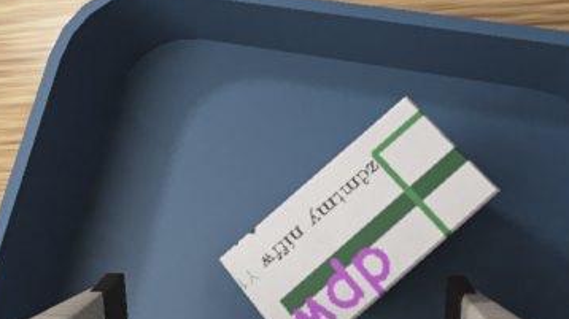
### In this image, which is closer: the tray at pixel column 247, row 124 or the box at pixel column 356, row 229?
box

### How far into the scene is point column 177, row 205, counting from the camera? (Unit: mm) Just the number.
219

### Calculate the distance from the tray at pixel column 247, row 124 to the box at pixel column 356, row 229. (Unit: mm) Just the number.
103

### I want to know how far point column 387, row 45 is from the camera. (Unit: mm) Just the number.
192

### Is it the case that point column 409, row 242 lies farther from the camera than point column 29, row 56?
No.

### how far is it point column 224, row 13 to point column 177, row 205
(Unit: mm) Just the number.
82

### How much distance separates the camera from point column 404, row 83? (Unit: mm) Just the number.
210

